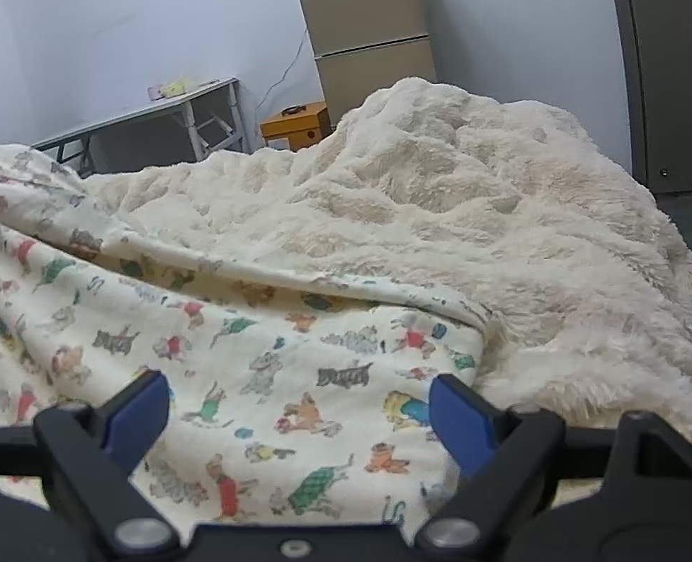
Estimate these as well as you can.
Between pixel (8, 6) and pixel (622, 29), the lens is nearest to pixel (622, 29).
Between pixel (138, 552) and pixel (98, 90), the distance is 2.9 m.
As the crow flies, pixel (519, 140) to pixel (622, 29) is 1.6 m.
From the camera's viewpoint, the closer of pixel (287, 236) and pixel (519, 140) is pixel (287, 236).
